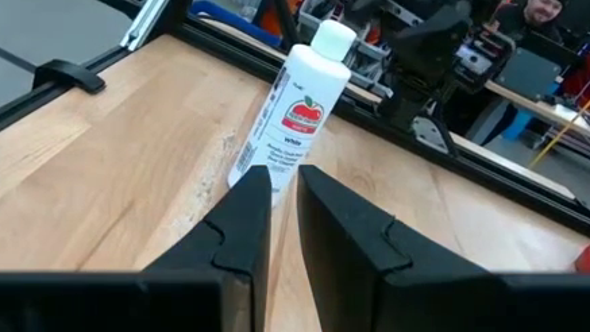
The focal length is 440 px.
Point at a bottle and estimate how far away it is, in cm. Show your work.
Position in the image: (297, 119)
Opposite edges: (268, 96), (323, 124)
Size in pixels = √((323 − 268)² + (124 − 96)²) = 62 px
Actual size ≈ 4.7 cm
Distance = focal length × actual size / size in pixels = 440 × 4.7 / 62 = 33.4 cm
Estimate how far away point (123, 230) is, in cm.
29.1
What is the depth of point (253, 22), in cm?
269.7
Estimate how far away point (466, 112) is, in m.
2.38
